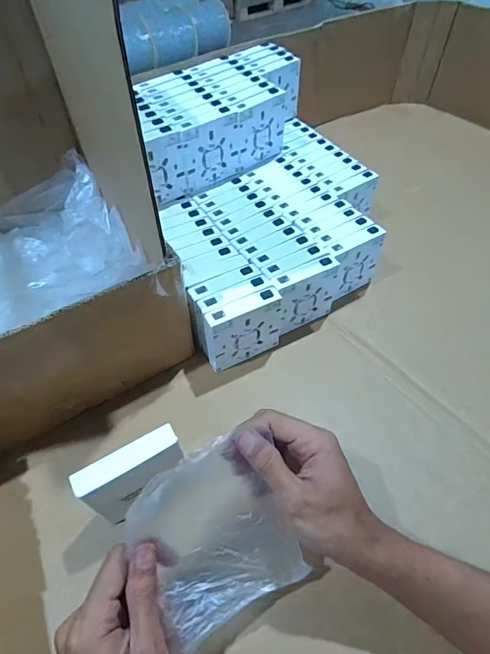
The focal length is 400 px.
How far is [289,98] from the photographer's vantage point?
0.66 m

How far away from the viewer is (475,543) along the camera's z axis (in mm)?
357

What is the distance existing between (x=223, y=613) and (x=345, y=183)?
51.8cm

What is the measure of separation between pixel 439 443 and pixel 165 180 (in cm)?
44.3

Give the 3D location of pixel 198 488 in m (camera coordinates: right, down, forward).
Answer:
(-0.040, 0.141, 0.351)

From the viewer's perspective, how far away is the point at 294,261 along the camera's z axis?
0.47m

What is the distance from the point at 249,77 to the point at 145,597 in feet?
2.04

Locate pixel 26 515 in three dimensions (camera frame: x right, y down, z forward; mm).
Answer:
(-203, 175, 375)

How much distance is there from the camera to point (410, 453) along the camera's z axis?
411 mm

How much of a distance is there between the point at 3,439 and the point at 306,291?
0.35 metres

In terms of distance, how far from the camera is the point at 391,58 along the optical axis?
848 mm

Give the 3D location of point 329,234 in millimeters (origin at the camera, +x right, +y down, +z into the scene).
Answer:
(105, -115, 503)

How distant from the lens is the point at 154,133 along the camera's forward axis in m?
0.48

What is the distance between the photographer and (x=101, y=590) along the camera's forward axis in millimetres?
262

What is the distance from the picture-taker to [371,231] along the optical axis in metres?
0.50

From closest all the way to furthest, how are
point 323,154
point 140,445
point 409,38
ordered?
1. point 140,445
2. point 323,154
3. point 409,38

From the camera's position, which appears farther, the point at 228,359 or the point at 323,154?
the point at 323,154

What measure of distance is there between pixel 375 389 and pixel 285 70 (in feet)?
1.62

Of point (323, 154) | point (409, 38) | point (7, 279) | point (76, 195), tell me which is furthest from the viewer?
point (409, 38)

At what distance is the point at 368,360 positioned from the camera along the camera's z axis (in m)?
0.48

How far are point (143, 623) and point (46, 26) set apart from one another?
571mm

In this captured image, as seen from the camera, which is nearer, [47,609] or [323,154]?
[47,609]
